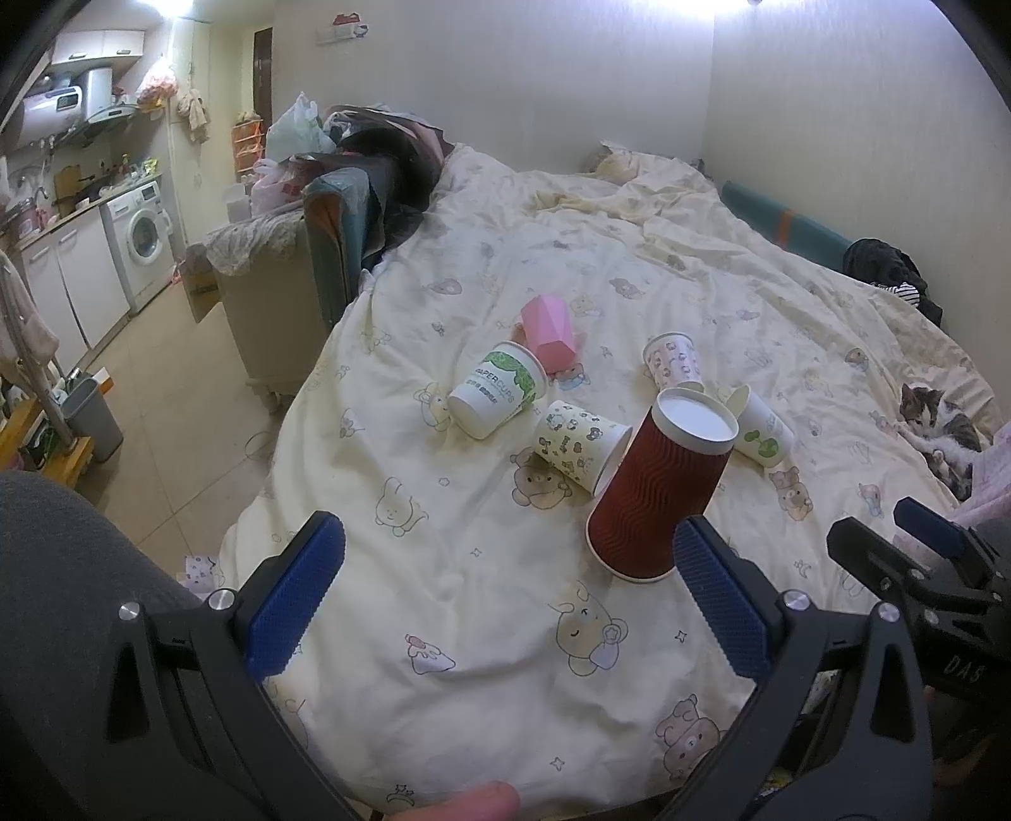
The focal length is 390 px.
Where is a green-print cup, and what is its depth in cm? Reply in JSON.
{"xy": [503, 386], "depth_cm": 36.4}
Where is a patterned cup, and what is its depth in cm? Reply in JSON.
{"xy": [577, 440], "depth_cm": 31.8}
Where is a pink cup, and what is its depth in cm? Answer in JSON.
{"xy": [545, 314], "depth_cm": 47.8}
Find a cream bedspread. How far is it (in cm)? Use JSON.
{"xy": [429, 679], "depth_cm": 17.1}
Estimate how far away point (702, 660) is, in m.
0.208
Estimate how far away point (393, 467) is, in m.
0.316
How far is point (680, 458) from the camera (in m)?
0.214
